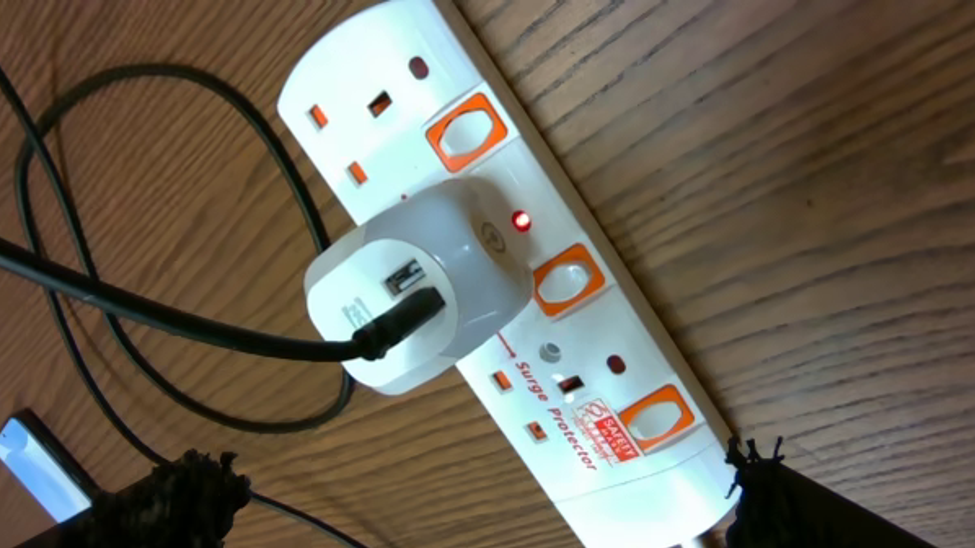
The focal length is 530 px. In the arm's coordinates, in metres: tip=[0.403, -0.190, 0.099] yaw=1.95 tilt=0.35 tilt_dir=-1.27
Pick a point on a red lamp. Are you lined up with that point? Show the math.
Red lamp: pixel (520, 219)
Where the gripper would land: (580, 307)
Error right in the picture ≈ -0.021 m
Error up in the picture ≈ 0.027 m
Picture right, in the arm's axes = (cos(yaw), sin(yaw)) = (cos(1.95), sin(1.95)) = (-0.370, 0.929)
Picture up, in the arm's axes = (-sin(yaw), cos(yaw)) = (-0.929, -0.370)
Move = error right × picture right + error up × picture up = -0.021 × (-0.370, 0.929) + 0.027 × (-0.929, -0.370) = (-0.017, -0.029) m
Target = tip + move = (0.403, -0.190) + (-0.017, -0.029) = (0.386, -0.219) m
Length of the move = √((-0.017)² + (-0.029)²) = 0.034 m
Lined up (within 0.02 m)? 0.034 ≥ 0.02, so no
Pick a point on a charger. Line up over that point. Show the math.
Charger: pixel (390, 323)
Where the gripper would land: (580, 307)
Error right in the picture ≈ -0.036 m
Error up in the picture ≈ 0.013 m (measured parallel to the ground, though from here the point appears below the landing spot)
Picture right, in the arm's axes = (cos(yaw), sin(yaw)) = (cos(1.95), sin(1.95)) = (-0.370, 0.929)
Picture up, in the arm's axes = (-sin(yaw), cos(yaw)) = (-0.929, -0.370)
Move = error right × picture right + error up × picture up = -0.036 × (-0.370, 0.929) + 0.013 × (-0.929, -0.370) = (0.001, -0.038) m
Target = tip + move = (0.403, -0.190) + (0.001, -0.038) = (0.404, -0.228) m
Length of the move = √(0.001² + (-0.038)²) = 0.038 m
Lined up before moving (within 0.02 m)? 0.038 ≥ 0.02, so no
